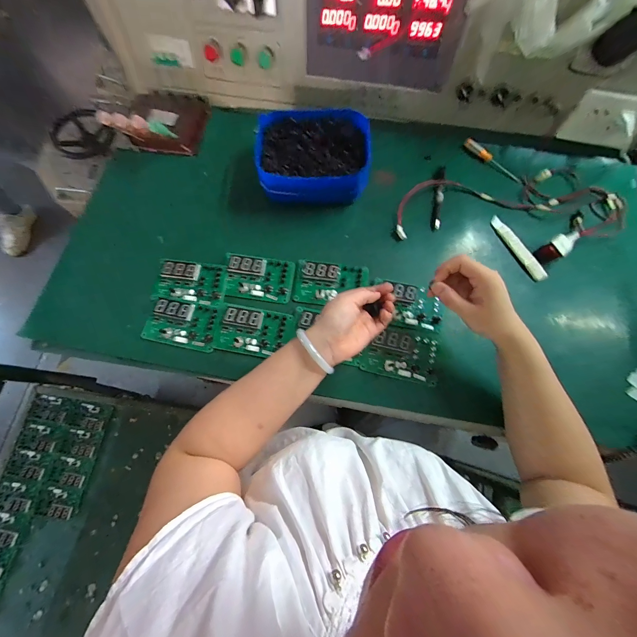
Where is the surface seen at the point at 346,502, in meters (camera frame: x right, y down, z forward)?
(0.025, 0.168, 0.258)

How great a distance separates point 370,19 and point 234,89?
274 mm

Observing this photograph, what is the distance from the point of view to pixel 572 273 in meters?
0.495

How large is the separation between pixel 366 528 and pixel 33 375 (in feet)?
3.759

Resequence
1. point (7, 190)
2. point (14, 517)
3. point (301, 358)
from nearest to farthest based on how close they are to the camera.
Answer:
point (301, 358), point (14, 517), point (7, 190)

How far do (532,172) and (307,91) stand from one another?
0.464 metres

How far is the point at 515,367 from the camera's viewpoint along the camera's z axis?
1.185 ft

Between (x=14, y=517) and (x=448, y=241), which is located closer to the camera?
(x=448, y=241)

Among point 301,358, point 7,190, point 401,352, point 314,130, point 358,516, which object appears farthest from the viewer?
point 7,190

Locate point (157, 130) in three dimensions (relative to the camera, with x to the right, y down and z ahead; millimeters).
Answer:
(-288, -336, 506)

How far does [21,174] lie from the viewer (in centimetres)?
128.1

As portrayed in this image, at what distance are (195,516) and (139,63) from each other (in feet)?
2.534

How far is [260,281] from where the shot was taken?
48.5cm

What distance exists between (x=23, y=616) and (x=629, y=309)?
152.7 cm

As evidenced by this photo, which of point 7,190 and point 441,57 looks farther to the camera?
point 7,190

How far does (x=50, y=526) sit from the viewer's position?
776mm

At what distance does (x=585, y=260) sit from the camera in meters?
0.491

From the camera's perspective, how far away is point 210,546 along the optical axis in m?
0.197

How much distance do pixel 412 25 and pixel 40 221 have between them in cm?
187.4

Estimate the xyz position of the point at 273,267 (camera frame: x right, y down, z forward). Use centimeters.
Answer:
(-7.9, -8.9, 49.3)

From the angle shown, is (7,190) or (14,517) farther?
(7,190)

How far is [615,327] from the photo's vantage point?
497 mm

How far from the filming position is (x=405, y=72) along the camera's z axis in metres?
0.499
